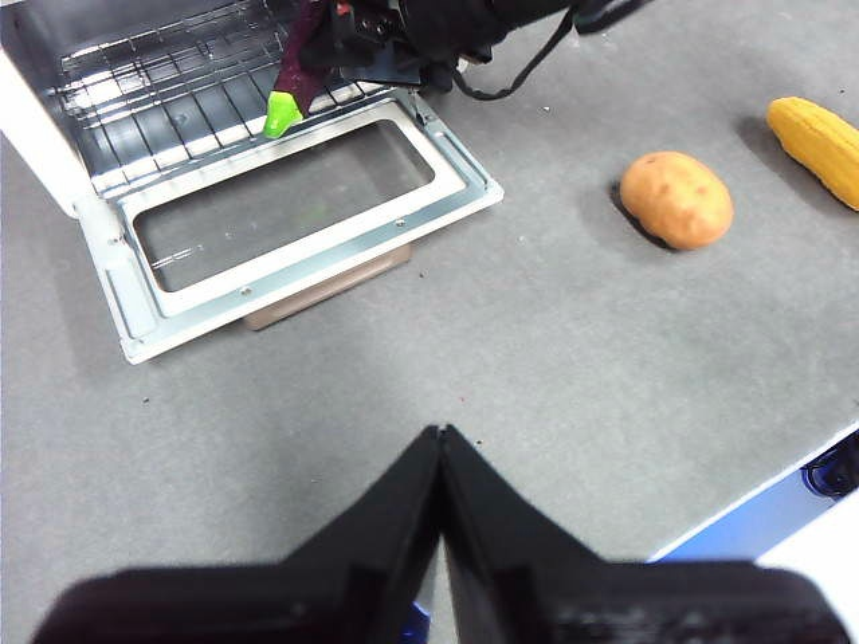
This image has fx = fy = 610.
Find the gripper-frame vertical offset from the pointing axis to the eggplant seen at [298, 67]. [cm]
=> 9.0 centimeters up.
Would moving the gripper 100 centimeters in its pointing direction leave it still before the eggplant seen at [298, 67]? Yes or no?
=> No.
Quick one: lateral offset from the jaws to the eggplant seen at [298, 67], in cm?
=> 10.7 centimeters left.
